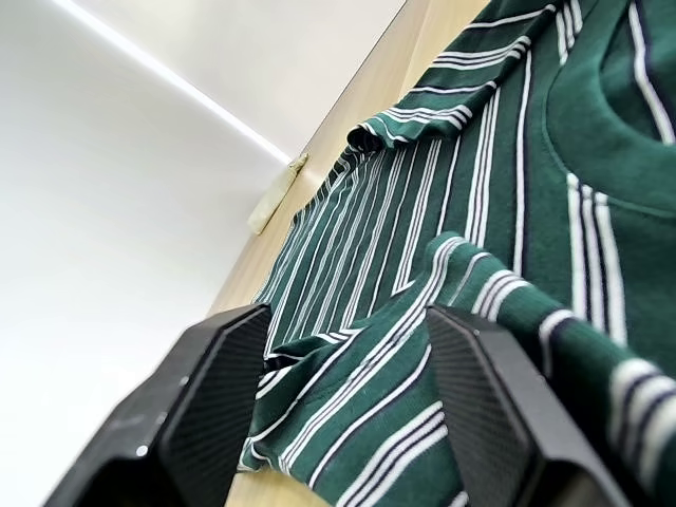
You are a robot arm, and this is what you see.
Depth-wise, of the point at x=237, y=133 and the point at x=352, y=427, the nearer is the point at x=352, y=427.
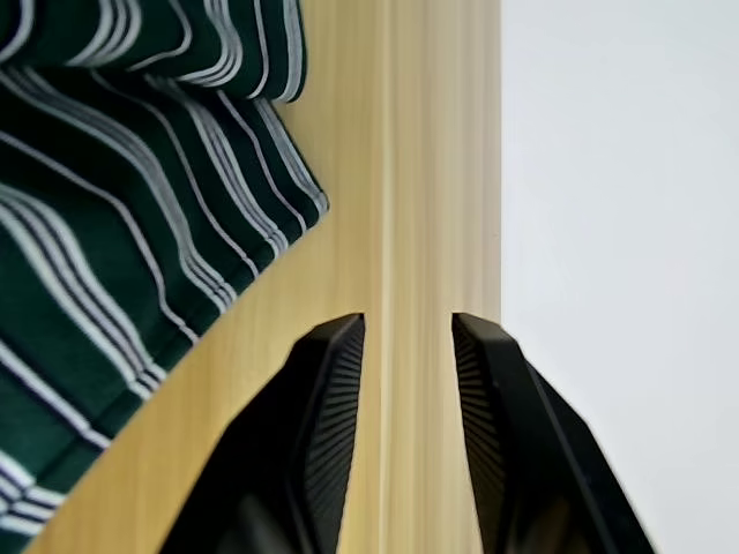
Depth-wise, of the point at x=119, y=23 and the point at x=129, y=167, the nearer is the point at x=119, y=23.
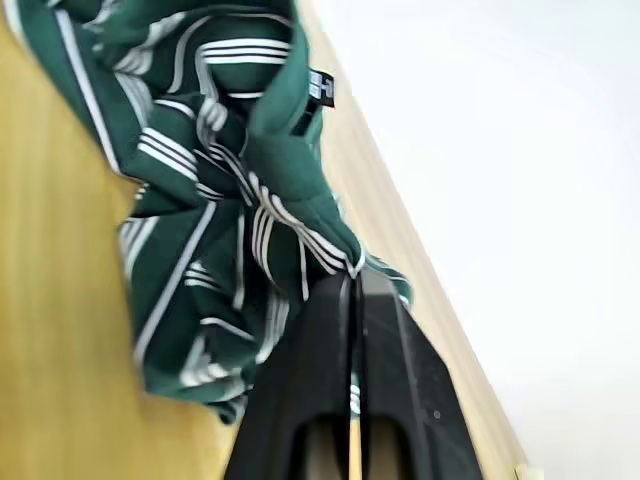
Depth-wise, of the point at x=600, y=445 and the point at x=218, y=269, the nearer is the point at x=218, y=269.
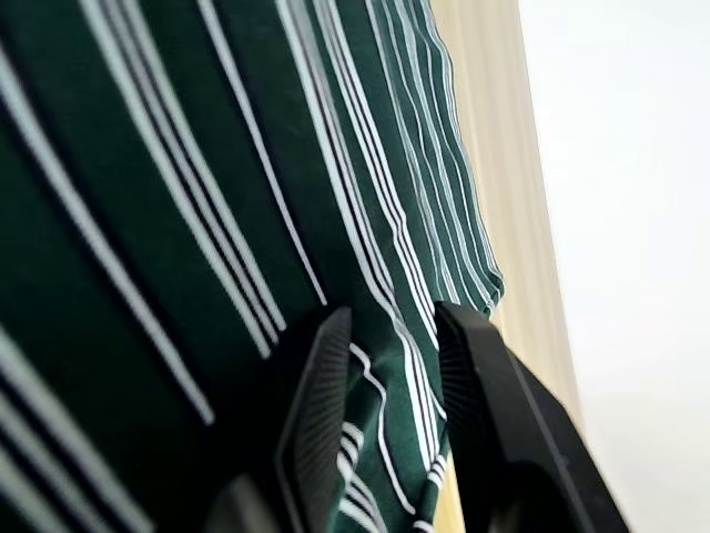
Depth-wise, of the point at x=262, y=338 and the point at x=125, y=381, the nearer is the point at x=125, y=381.
